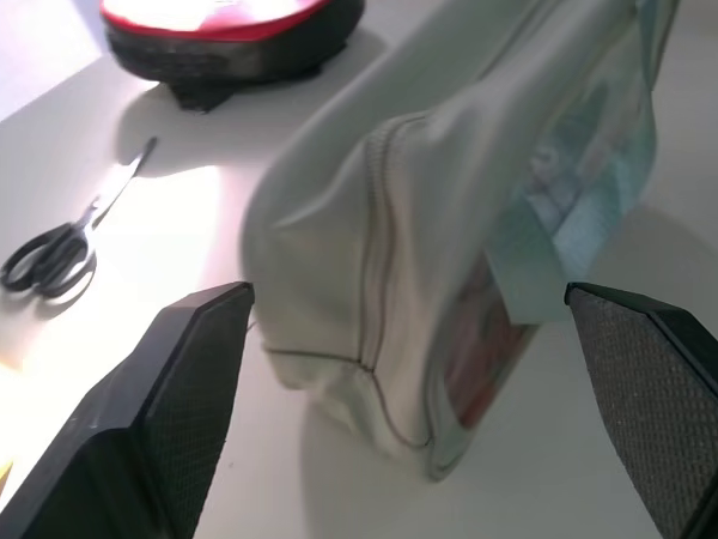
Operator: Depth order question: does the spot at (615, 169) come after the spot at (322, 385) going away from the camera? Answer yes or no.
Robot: Yes
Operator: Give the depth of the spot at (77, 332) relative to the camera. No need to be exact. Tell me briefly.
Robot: Looks like 30 cm.
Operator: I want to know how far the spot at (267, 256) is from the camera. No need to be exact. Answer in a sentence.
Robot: I'd say 14 cm.
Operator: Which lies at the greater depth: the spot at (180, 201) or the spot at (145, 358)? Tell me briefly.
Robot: the spot at (180, 201)
